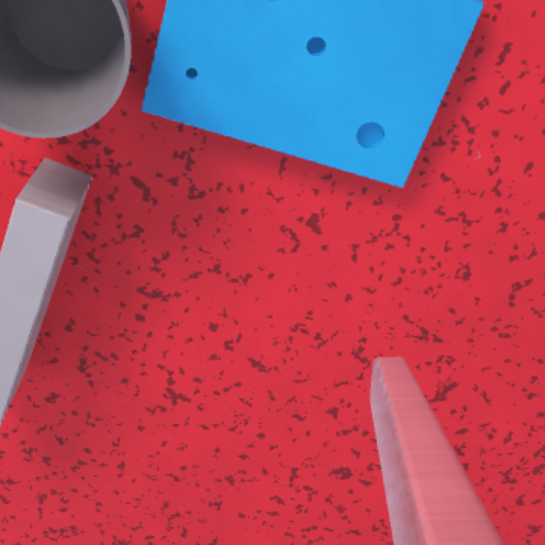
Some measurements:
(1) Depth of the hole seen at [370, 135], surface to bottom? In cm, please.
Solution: 0.4 cm
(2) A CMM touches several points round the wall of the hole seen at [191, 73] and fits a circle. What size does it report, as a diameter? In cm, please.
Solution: 0.5 cm
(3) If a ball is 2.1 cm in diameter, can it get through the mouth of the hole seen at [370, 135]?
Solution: no
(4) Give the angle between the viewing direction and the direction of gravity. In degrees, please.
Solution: 30 deg
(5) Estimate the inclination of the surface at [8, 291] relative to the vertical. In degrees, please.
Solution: 90 deg
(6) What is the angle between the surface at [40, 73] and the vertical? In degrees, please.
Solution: 11 deg
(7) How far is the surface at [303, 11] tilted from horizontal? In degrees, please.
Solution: 0 deg
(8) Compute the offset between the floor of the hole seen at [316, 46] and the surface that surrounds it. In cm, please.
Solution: 0.5 cm
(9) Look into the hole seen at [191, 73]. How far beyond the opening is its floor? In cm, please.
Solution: 0.4 cm
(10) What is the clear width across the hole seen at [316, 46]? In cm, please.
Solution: 0.8 cm
